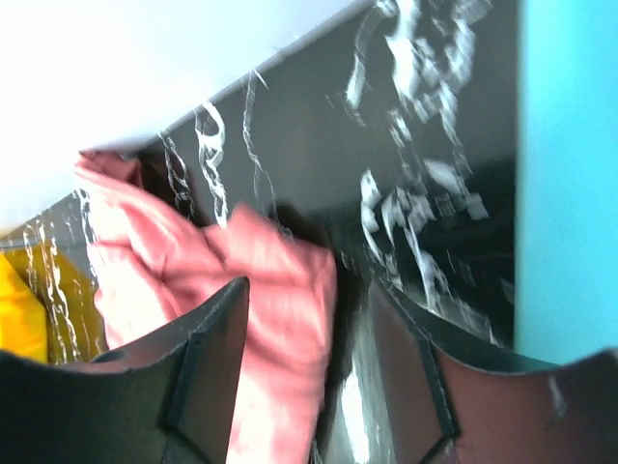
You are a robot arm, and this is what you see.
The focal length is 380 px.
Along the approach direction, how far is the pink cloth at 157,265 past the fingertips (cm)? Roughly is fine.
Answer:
6
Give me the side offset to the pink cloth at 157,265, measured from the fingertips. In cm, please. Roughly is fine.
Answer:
10 left
